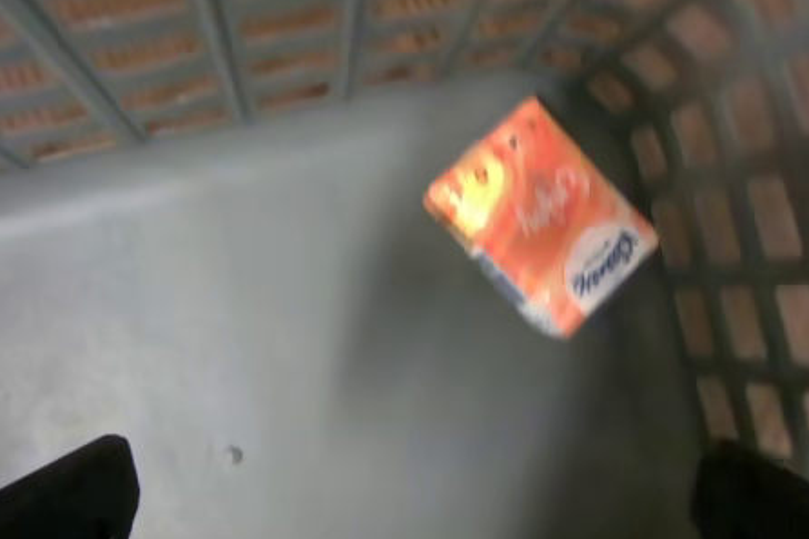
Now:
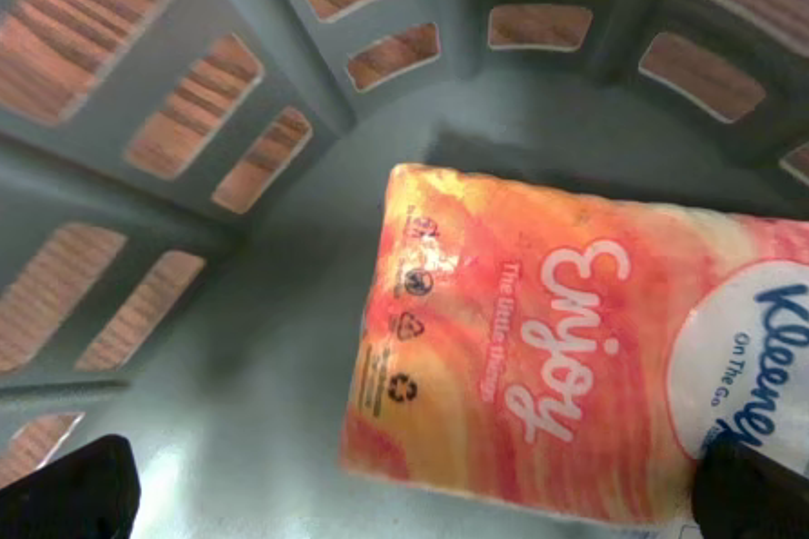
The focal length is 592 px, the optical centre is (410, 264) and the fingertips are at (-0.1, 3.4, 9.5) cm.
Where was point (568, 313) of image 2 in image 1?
[556, 192]
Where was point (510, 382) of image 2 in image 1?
[521, 202]
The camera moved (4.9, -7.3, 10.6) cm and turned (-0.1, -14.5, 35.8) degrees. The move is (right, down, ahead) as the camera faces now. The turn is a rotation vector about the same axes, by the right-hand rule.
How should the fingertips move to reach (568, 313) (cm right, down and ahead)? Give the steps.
Same point in image 1: (556, 192)
Lens distortion: small
Without the rotation = (556, 192) rotated by (0.1, 14.5, -35.8) degrees = (639, 59)
Shift in y = 59 - 313 = -254 px
Pixels from centre = 59 - 264 = -205 px
Depth = (focal length × move down - pixels from centre × move ahead) / shift = (592 × (-7.3) - (-205) × 10.6) / (-254) = (-4321.6 - (-2173)) / (-254) = -2148.6 / (-254) = 8.5 cm
Right of the camera = (x - centre x) × depth / focal length = (568 - 410) × 8.5 / 592 = 2.3 cm
Down from the camera = (y - centre y) × depth / focal length = (313 - 264) × 8.5 / 592 = 0.7 cm
From the fingertips = (right, down, depth) - fingertips = (2.3, 0.7, 8.5) - (-0.1, 3.4, 9.5) = (2.4, -2.7, -1.0) cm
Is that point where the fingertips would close? no
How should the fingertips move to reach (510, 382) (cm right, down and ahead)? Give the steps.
Same point in image 1: (521, 202)
Lens distortion: small
Without the rotation = (521, 202) rotated by (0.1, 14.5, -35.8) degrees = (613, 92)
Shift in y = 92 - 382 = -290 px
Pixels from centre = 92 - 264 = -172 px
Depth = (focal length × move down - pixels from centre × move ahead) / shift = (592 × (-7.3) - (-172) × 10.6) / (-290) = (-4321.6 - (-1823.2)) / (-290) = -2498.4 / (-290) = 8.6 cm
Right of the camera = (x - centre x) × depth / focal length = (510 - 410) × 8.6 / 592 = 1.5 cm
Down from the camera = (y - centre y) × depth / focal length = (382 - 264) × 8.6 / 592 = 1.7 cm
From the fingertips = (right, down, depth) - fingertips = (1.5, 1.7, 8.6) - (-0.1, 3.4, 9.5) = (1.6, -1.7, -0.9) cm
Is that point where the fingertips would close? no
